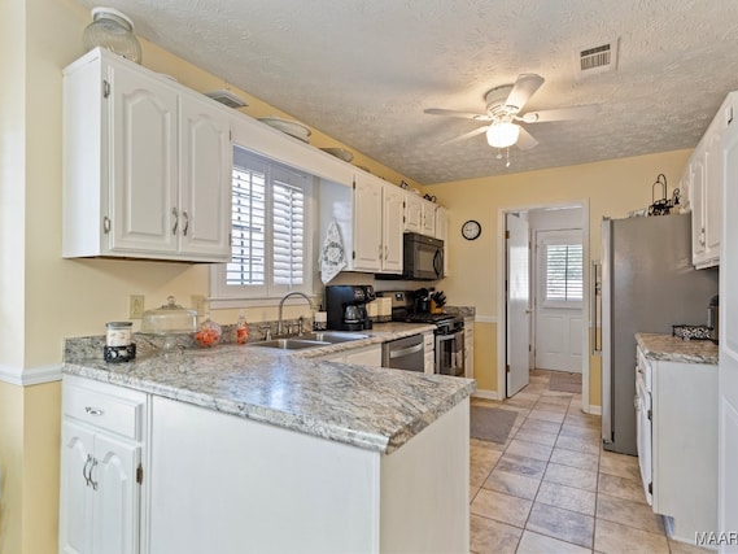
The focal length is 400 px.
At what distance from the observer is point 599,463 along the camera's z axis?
9.66ft

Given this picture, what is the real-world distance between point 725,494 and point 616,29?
2.05 metres

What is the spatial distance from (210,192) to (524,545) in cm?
235

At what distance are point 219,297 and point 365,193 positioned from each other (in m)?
1.49

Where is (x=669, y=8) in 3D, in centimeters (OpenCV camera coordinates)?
(130, -116, 176)

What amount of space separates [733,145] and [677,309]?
175 cm

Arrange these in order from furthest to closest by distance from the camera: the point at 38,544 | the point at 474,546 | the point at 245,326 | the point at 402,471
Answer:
the point at 245,326 > the point at 474,546 > the point at 38,544 > the point at 402,471

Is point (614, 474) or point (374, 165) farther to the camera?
point (374, 165)

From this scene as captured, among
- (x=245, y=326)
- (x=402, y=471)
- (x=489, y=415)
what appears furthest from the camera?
(x=489, y=415)

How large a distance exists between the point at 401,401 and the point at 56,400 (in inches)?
61.2

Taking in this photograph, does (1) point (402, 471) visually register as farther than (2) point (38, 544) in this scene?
No

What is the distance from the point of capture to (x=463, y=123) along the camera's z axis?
10.1 feet

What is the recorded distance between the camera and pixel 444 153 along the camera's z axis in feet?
12.4

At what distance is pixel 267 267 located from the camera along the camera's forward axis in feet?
9.12

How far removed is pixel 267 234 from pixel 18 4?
159cm

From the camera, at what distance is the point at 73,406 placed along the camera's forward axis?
65.1 inches

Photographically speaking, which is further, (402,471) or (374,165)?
(374,165)

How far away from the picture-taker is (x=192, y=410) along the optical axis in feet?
4.12

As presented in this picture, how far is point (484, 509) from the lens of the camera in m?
2.34

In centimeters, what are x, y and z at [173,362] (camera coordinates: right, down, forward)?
(-82, 36, 167)

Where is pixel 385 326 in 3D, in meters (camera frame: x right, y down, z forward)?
(0.14, 0.43, 3.53)

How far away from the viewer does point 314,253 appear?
10.5ft

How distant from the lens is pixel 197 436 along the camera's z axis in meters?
1.24
